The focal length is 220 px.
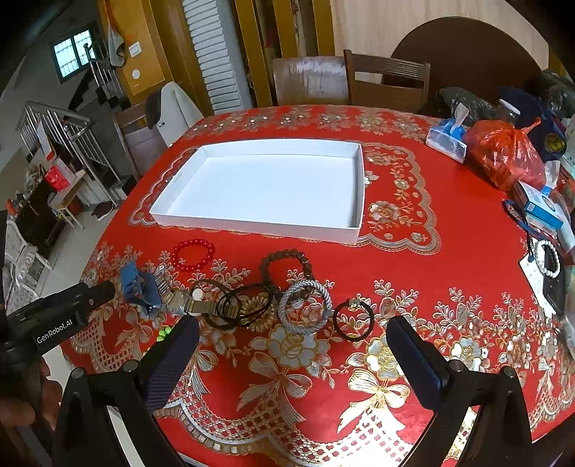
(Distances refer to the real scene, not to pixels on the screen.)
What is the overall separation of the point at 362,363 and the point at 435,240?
197 millimetres

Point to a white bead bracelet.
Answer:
(548, 262)

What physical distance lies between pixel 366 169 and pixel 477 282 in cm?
26.3

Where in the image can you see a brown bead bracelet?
[286,267]

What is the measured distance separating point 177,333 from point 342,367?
171mm

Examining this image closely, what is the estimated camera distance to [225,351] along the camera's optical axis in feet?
0.721

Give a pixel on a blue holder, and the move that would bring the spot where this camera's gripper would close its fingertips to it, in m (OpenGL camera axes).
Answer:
(138, 287), offset (-0.186, -0.003, -0.094)

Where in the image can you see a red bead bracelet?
(192, 254)

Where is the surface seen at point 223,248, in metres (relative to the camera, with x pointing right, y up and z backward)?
(-0.091, 0.009, -0.297)

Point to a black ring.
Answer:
(351, 319)

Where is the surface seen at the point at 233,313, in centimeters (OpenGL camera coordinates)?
(-6.5, -6.7, -24.3)

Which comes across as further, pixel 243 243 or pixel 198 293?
pixel 243 243

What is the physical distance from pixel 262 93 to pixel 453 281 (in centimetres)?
118.8

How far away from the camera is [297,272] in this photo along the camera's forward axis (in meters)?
0.264

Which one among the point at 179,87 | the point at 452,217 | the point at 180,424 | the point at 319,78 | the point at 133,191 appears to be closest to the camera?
the point at 180,424

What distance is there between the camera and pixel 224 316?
24.0cm

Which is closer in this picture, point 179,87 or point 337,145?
point 337,145

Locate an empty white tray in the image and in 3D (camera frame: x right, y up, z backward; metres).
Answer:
[251, 226], at (-0.050, 0.037, -0.289)

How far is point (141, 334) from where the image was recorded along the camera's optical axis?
237 mm

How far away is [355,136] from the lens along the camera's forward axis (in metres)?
0.432

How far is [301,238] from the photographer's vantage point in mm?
289

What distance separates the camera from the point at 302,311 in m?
0.236

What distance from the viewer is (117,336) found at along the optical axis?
0.237 m
